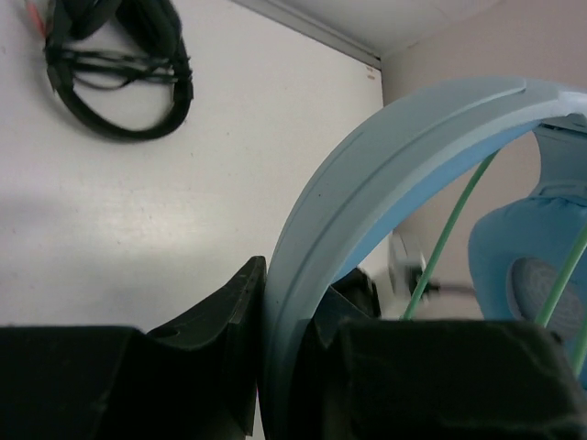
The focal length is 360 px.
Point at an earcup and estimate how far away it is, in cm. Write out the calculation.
Location: (151, 22)
Edge pixels: (125, 28), (181, 28)
Apparent size = 181 - 125 = 56 px
Real size ≈ 6.6 cm
Depth = focal length × real size / apparent size = 360 × 6.6 / 56 = 42.4 cm
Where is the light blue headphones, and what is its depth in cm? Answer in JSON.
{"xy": [435, 133], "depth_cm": 8.4}
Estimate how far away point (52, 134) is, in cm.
38.2
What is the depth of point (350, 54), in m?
0.788
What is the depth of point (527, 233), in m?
0.167
